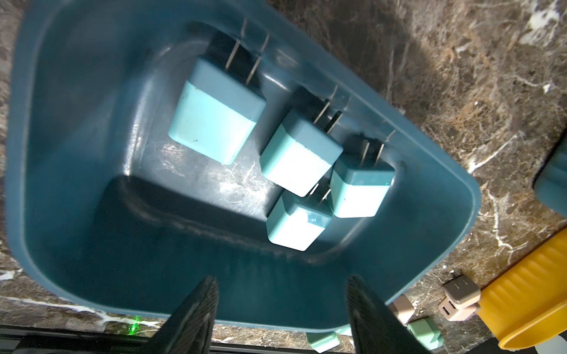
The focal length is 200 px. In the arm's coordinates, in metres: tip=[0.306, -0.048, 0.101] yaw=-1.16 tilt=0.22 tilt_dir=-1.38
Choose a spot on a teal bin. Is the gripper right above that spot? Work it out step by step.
Teal bin: at (133, 216)
Where the gripper would land: (258, 186)
Offset right in the picture ≈ -0.094 m
Offset up in the picture ≈ -0.008 m
Picture right, in the arm's axes = (cos(yaw), sin(yaw)) = (cos(-1.16), sin(-1.16)) = (0.399, -0.917)
Picture up, in the arm's axes = (-sin(yaw), cos(yaw)) = (0.917, 0.399)
Move = offset right * picture right + offset up * picture up = -0.094 * (0.399, -0.917) + (-0.008) * (0.917, 0.399) = (-0.045, 0.083) m
Goal = tip + move = (0.306, -0.048) + (-0.045, 0.083) = (0.261, 0.035) m
Distance to move = sqrt((-0.045)^2 + 0.083^2) = 0.094 m
Lined up (within 0.02 m)? 0.094 >= 0.02, so no
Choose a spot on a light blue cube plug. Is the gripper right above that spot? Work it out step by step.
Light blue cube plug: at (219, 109)
Where the gripper would land: (258, 186)
Offset right in the picture ≈ -0.020 m
Offset up in the picture ≈ 0.066 m
Picture right, in the arm's axes = (cos(yaw), sin(yaw)) = (cos(-1.16), sin(-1.16)) = (0.399, -0.917)
Picture up, in the arm's axes = (-sin(yaw), cos(yaw)) = (0.917, 0.399)
Move = offset right * picture right + offset up * picture up = -0.020 * (0.399, -0.917) + 0.066 * (0.917, 0.399) = (0.053, 0.045) m
Goal = tip + move = (0.306, -0.048) + (0.053, 0.045) = (0.359, -0.003) m
Distance to move = sqrt(0.053^2 + 0.045^2) = 0.070 m
Lined up (within 0.02 m)? 0.070 >= 0.02, so no
